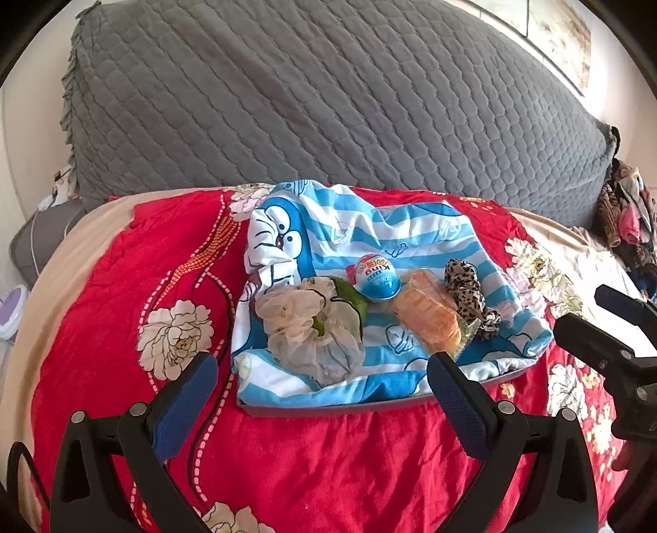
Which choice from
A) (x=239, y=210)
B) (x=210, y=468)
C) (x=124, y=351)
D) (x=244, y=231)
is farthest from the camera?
(x=239, y=210)

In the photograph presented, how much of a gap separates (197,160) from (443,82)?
1.896 ft

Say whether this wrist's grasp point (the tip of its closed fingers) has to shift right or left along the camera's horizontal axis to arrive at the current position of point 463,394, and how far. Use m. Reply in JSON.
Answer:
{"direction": "right", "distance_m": 0.050}

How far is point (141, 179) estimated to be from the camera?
429mm

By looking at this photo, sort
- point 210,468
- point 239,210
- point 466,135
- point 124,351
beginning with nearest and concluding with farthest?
point 210,468
point 124,351
point 239,210
point 466,135

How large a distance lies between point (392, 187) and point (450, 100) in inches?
10.90

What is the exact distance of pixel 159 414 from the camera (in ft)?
0.198

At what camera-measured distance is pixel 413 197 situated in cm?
44.9

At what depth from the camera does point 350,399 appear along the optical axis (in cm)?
17.6

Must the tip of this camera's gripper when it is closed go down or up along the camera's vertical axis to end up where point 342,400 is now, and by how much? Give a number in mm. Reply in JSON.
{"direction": "down", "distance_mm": 54}

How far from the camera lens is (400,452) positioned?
175 millimetres

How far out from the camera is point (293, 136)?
0.456 metres

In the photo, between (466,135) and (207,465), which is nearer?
(207,465)

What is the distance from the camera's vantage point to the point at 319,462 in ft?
0.562

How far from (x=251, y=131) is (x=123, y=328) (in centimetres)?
42.5

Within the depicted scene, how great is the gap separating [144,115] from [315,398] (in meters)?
0.596

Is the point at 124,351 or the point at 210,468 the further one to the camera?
the point at 124,351

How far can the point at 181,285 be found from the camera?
0.261 metres

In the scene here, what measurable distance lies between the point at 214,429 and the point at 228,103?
533 mm

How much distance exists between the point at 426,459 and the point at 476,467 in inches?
2.27

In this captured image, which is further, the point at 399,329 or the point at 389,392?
the point at 399,329

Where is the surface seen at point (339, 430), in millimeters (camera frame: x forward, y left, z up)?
(193, -13, -129)

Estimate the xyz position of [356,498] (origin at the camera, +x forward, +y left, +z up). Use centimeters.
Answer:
(14.8, -2.6, -17.6)

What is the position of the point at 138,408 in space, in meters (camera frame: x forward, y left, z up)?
(0.061, 0.064, -0.043)

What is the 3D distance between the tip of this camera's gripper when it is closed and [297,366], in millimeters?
64

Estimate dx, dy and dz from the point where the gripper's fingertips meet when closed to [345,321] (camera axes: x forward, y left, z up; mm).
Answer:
(77, -17, 1)

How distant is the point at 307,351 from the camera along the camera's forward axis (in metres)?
0.186
